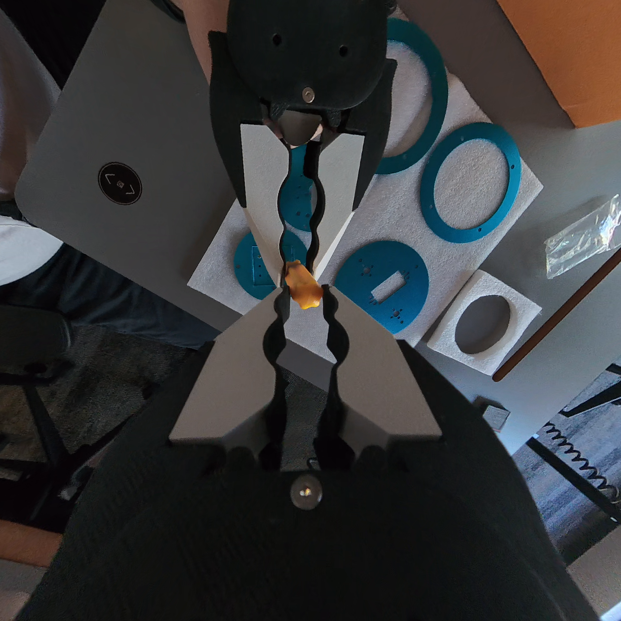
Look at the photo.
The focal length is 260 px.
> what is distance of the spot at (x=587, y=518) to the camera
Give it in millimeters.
1957
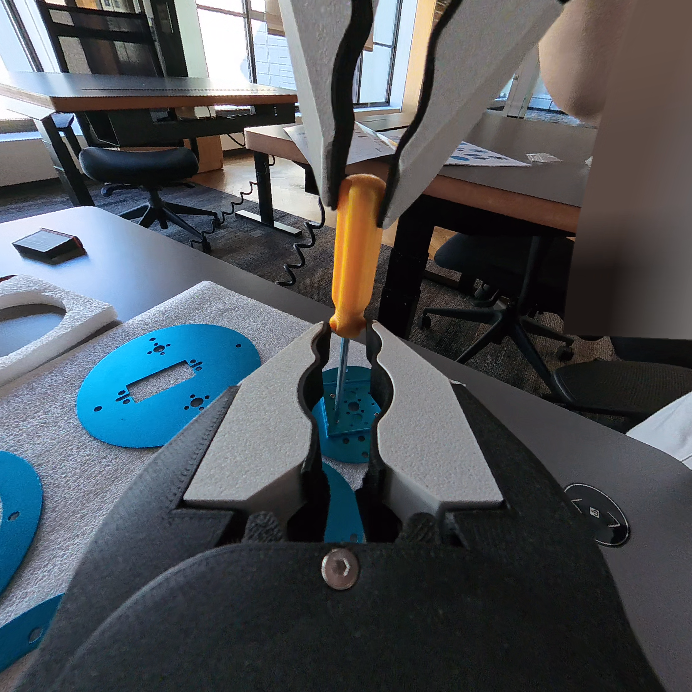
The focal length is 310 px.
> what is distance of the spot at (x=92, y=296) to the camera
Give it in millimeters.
309
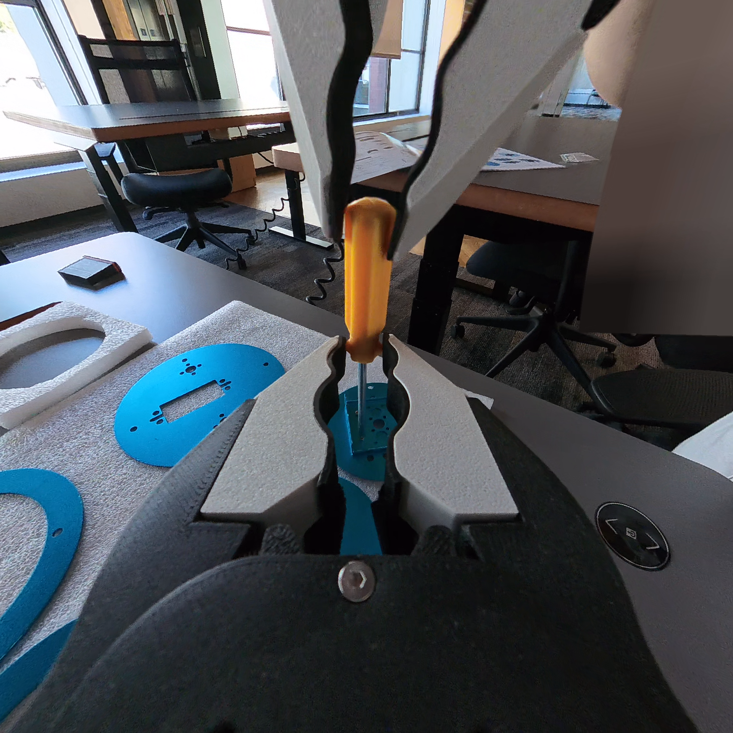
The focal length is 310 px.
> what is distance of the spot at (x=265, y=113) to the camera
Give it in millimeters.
1296
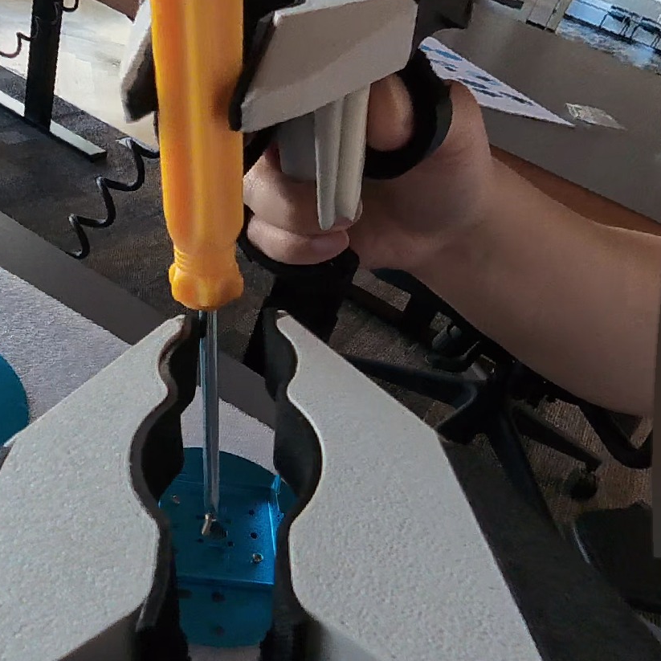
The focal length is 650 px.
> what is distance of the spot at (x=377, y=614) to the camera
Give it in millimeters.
70
